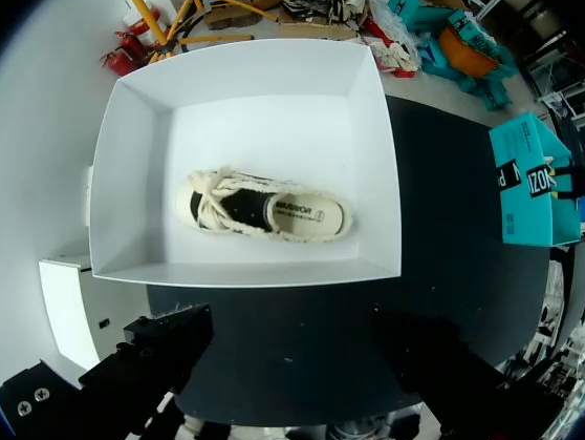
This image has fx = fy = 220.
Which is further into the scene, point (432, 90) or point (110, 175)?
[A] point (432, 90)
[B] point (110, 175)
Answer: A
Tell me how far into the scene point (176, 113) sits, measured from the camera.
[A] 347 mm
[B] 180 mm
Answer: A
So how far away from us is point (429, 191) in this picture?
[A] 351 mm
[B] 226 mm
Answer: A
